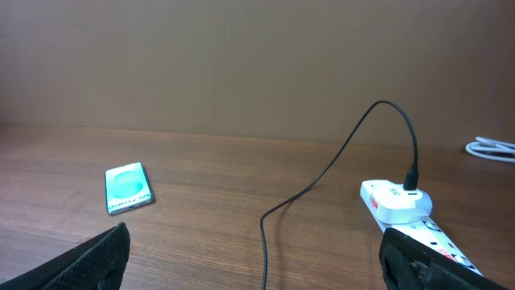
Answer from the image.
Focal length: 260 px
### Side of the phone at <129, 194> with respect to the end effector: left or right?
left

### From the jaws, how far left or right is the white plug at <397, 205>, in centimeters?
right 17.3

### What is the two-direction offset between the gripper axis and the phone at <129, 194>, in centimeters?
left 20.8, down 18.2

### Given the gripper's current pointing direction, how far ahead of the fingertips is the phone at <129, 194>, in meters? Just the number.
0.282

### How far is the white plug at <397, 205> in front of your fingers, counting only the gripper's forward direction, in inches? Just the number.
7.3

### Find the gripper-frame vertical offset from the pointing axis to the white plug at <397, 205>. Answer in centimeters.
down 12.8

